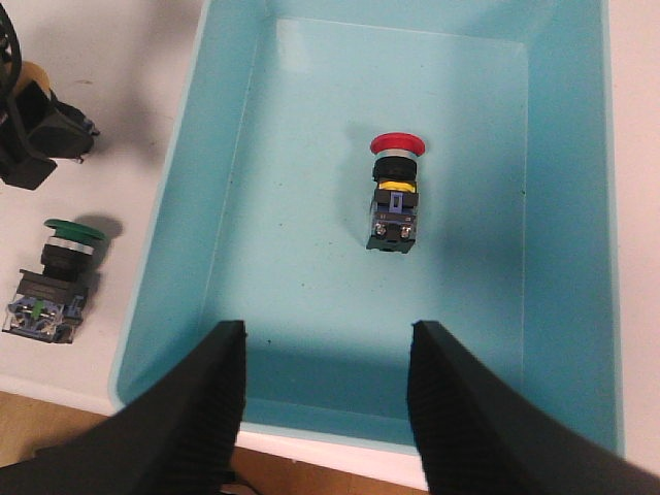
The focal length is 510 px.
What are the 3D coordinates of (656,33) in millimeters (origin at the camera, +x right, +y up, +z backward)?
(267, 164, -414)

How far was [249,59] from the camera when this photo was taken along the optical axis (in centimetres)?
38.6

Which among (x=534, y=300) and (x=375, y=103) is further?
(x=375, y=103)

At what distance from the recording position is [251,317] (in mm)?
341

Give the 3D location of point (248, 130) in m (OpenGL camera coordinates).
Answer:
(-0.059, 0.079, -0.381)

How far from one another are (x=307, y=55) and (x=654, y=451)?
14.40 inches

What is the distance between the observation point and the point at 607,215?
26.2cm

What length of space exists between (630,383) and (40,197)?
42.4 centimetres

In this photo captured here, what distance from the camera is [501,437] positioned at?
0.07 m

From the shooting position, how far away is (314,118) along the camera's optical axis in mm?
384

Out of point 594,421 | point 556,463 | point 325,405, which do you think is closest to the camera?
point 556,463

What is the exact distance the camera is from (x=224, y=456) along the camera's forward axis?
80mm

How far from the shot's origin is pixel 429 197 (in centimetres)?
36.7

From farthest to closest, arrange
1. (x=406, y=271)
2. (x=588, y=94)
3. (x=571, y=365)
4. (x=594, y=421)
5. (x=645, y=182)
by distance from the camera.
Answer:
(x=645, y=182), (x=406, y=271), (x=588, y=94), (x=571, y=365), (x=594, y=421)

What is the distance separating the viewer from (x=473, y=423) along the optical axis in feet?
0.25

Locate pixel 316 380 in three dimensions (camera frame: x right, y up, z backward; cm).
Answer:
(-0.7, -9.4, -33.1)

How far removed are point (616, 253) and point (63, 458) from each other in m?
0.26

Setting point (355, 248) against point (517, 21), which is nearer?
point (355, 248)

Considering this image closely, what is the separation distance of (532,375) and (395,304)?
0.10 metres

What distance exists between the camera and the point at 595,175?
0.911 feet

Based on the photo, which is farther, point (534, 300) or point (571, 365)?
point (534, 300)

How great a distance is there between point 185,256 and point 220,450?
0.781 feet

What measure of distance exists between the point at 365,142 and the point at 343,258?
0.297 ft
